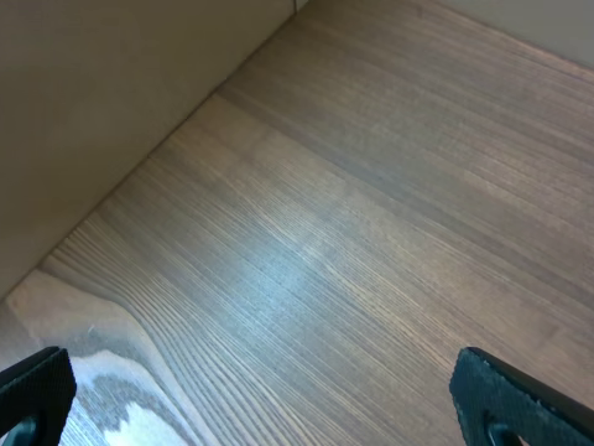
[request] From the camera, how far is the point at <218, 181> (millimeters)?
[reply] 489 mm
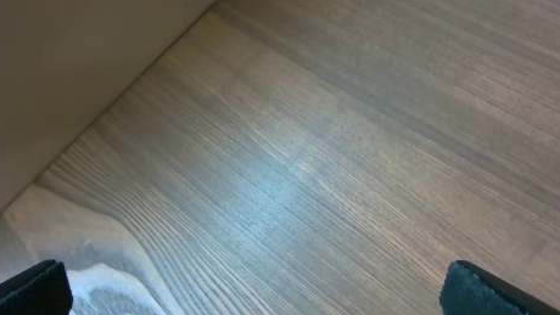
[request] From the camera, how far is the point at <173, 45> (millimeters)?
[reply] 524 mm
